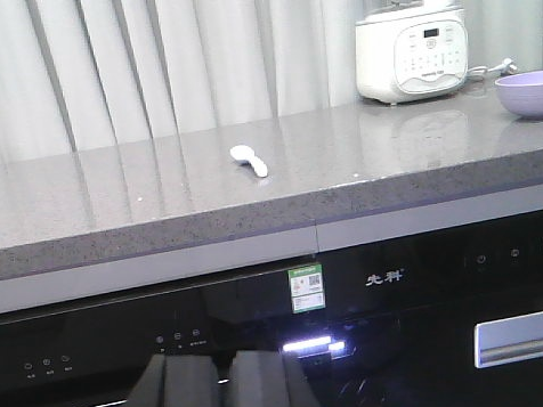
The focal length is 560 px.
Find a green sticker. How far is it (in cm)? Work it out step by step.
Location: (306, 287)
Opposite edges: (289, 290), (322, 286)
Apparent size = √((322 - 289)² + (290 - 286)²) = 33 px
Actual size ≈ 4.5 cm
Depth = focal length · actual size / apparent size = 560 · 4.5 / 33 = 76.4 cm
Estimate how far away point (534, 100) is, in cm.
81.8
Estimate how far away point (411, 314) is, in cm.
79.6
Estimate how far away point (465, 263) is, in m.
0.78
